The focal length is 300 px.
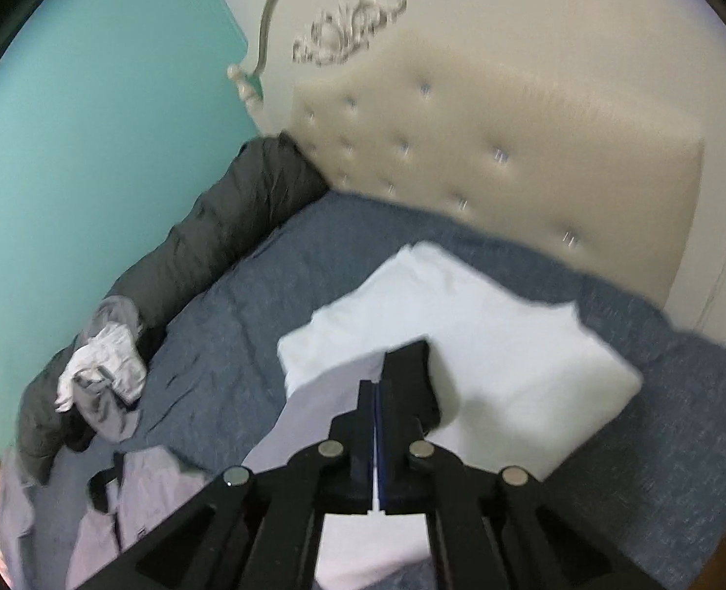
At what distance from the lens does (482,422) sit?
15.5cm

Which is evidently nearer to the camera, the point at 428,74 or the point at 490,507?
the point at 490,507

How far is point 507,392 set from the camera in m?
0.159

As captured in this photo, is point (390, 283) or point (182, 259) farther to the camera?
point (182, 259)

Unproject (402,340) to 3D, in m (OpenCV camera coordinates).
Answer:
(0.033, 0.038, 0.249)

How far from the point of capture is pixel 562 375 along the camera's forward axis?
0.467ft

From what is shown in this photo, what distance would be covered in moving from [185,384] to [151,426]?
0.446 feet

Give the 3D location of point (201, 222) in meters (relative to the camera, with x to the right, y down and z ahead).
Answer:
(-0.453, -0.206, 0.743)

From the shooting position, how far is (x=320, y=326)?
0.342 metres

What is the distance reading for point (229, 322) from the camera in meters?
0.621

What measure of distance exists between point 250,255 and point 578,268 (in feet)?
2.478

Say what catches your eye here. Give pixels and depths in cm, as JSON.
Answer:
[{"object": "tufted cream headboard", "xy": [495, 124], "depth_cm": 27.3}, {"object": "white pillow", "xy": [495, 339], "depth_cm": 19.4}]

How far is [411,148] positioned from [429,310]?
0.968ft

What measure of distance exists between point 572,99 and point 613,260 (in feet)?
0.583

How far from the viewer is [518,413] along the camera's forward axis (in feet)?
0.474

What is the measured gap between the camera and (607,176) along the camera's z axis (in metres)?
0.199

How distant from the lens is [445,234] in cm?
46.5

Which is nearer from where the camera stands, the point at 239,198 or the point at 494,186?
the point at 494,186
